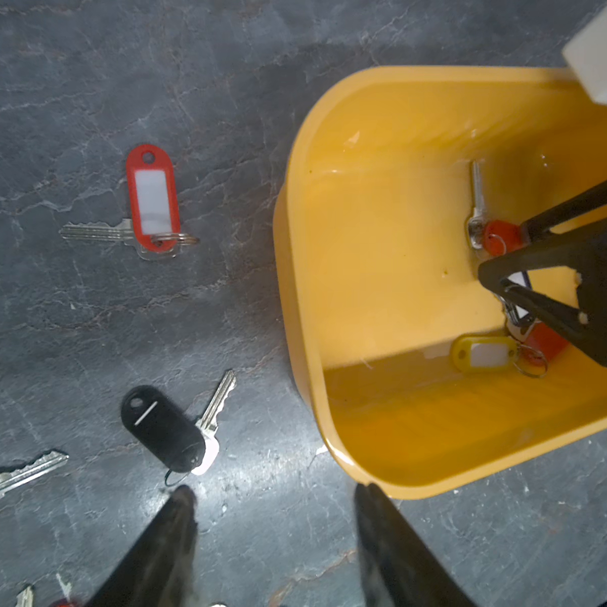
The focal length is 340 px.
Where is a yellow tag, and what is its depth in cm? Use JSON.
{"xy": [479, 352], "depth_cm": 22.1}
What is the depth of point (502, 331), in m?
0.231
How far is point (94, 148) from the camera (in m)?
0.162
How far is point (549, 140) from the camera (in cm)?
21.9
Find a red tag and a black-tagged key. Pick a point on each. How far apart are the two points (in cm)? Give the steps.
Red tag: at (152, 188), depth: about 16.8 cm
Black-tagged key: at (152, 416), depth: about 17.0 cm
Difference across the image: about 10.6 cm
Depth difference = 17.0 - 16.8 = 0.2 cm
Total distance = sqrt(difference across the image^2 + depth difference^2) = sqrt(10.6^2 + 0.2^2) = 10.6 cm
